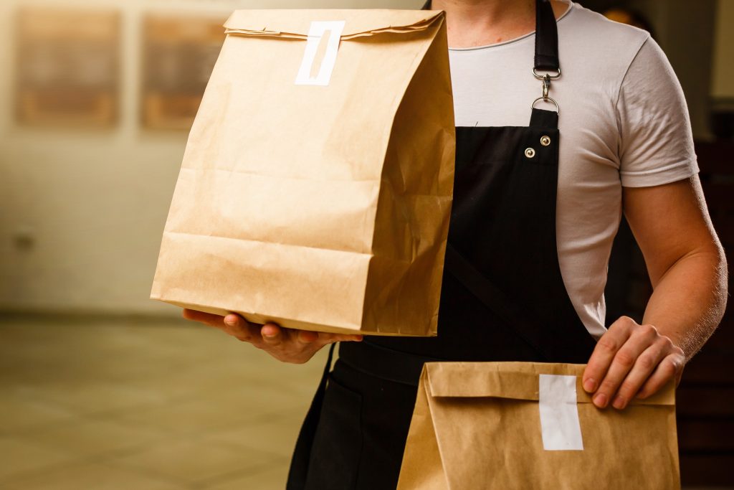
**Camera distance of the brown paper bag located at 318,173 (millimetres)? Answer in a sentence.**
The camera is separated from the brown paper bag located at 318,173 by 1334 mm.

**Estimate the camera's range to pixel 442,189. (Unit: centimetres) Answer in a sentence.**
The distance between the lens and pixel 442,189 is 138.7 cm.

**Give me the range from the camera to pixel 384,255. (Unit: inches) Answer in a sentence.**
Pixel 384,255 appears at a camera distance of 51.7 in.

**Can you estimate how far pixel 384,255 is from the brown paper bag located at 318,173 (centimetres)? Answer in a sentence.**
The distance from the brown paper bag located at 318,173 to pixel 384,255 is 10.8 cm.

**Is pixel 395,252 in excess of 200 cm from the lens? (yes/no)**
no

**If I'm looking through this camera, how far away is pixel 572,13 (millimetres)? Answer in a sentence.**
Pixel 572,13 lies at roughly 1575 mm from the camera.

